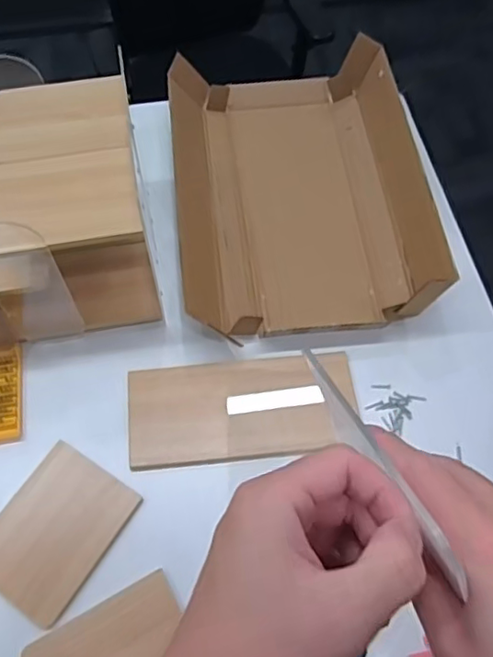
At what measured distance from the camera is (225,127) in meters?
1.134

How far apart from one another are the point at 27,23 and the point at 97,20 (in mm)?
287

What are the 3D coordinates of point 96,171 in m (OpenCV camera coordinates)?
(-0.223, -0.233, 0.835)

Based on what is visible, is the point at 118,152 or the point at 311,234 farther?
the point at 311,234

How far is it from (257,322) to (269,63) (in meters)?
1.230

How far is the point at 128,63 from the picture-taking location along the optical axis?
5.180ft

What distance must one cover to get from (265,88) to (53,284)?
637 mm

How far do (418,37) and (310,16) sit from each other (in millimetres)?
869

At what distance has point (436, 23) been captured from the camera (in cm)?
214.7

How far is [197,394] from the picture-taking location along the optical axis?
0.845 metres

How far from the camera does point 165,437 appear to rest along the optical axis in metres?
0.826

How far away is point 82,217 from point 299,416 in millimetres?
443

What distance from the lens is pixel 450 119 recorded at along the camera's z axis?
2196 millimetres

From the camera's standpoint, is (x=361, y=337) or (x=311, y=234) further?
(x=311, y=234)

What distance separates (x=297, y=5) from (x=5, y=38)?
153.4 cm

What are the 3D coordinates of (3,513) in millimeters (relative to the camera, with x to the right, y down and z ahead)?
(-331, 252, 762)

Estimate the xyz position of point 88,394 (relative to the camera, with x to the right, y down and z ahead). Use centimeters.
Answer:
(-24.3, 10.2, 86.8)

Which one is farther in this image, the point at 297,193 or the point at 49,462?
the point at 297,193

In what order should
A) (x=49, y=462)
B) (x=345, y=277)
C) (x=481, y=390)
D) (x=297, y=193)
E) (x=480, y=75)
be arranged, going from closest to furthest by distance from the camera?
(x=49, y=462)
(x=481, y=390)
(x=345, y=277)
(x=297, y=193)
(x=480, y=75)

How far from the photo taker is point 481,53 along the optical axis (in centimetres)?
213.1

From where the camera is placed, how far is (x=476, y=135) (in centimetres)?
216.9

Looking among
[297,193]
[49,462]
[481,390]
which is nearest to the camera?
[49,462]

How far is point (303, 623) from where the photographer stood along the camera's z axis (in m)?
0.205
